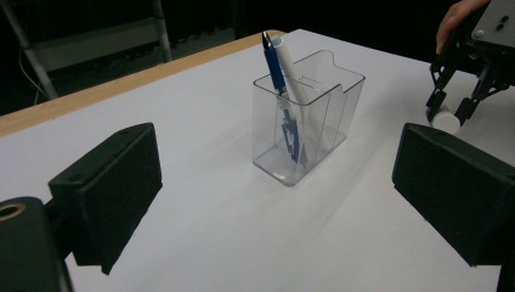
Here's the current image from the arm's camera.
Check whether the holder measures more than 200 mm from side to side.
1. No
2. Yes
1
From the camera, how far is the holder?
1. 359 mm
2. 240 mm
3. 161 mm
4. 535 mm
2
